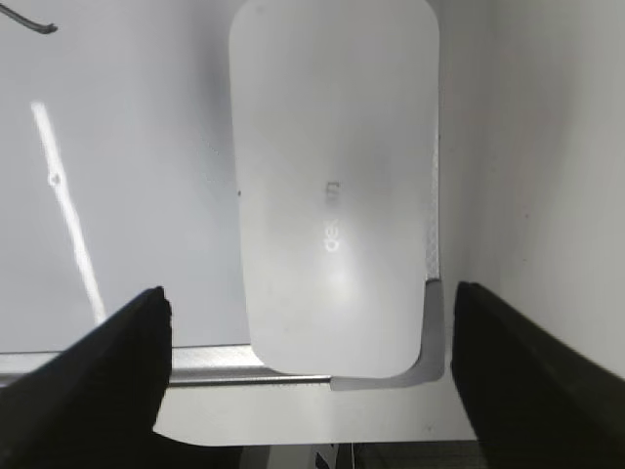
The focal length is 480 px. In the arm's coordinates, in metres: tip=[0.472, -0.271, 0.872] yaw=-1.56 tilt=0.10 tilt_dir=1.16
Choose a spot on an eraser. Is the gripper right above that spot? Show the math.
Eraser: at (338, 186)
Spot straight below the gripper: (319, 243)
Gap right in the picture ≈ 0.005 m
Gap up in the picture ≈ 0.020 m
Picture right, in the arm's axes = (cos(yaw), sin(yaw)) = (cos(-1.56), sin(-1.56)) = (0.011, -1.000)
Picture up, in the arm's axes = (-sin(yaw), cos(yaw)) = (1.000, 0.011)
Move = gap right * picture right + gap up * picture up = 0.005 * (0.011, -1.000) + 0.020 * (1.000, 0.011) = (0.020, -0.005) m
New position = tip + move = (0.472, -0.271) + (0.020, -0.005) = (0.492, -0.276) m
Length of the move = sqrt(0.020^2 + (-0.005)^2) = 0.021 m
Lined up (within 0.02 m)? 0.021 >= 0.02, so no
